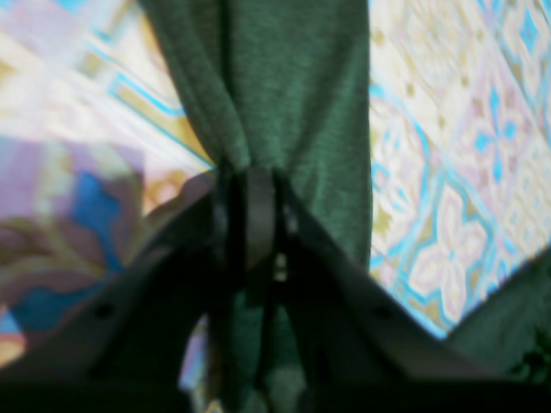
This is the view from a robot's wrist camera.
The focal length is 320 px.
<question>What's the length of the vector from the point at (96, 85) to the point at (4, 353) (inches)? A rough figure will do. Just the number.</question>
<answer>3</answer>
<question>Which lies at a shorter distance from the camera: the point at (416, 200) or the point at (68, 262)?</question>
<answer>point at (68, 262)</answer>
<question>Depth estimate for the point at (73, 258), please. I need it in inches. A rough figure will do. Just the number.</question>
<answer>4</answer>
